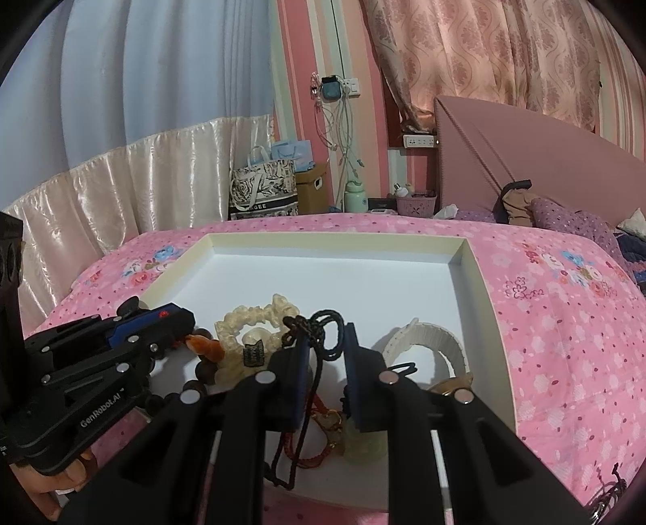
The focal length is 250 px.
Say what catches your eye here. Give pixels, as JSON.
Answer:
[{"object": "black knotted cord", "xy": [319, 329]}]

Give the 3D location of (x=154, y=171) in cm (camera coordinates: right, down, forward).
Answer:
(-45.4, -25.4, 52.1)

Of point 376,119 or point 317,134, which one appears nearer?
point 376,119

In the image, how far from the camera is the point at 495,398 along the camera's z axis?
0.109 metres

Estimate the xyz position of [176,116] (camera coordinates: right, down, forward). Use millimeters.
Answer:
(-415, -420, 518)

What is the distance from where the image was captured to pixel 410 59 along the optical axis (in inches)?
30.07

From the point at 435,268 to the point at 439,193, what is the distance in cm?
91.8

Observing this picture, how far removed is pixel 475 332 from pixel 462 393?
13.0cm

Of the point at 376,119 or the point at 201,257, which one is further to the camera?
the point at 376,119

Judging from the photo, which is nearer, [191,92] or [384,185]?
[191,92]

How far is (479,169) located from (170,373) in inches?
46.96

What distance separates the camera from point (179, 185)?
2.029 ft

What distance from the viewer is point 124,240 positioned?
476 mm

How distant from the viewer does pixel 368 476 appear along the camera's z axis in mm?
100

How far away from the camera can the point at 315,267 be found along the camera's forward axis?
0.904 ft

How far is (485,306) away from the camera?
0.161 meters

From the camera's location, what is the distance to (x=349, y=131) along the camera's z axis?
3.440 ft

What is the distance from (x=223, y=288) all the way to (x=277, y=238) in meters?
0.087
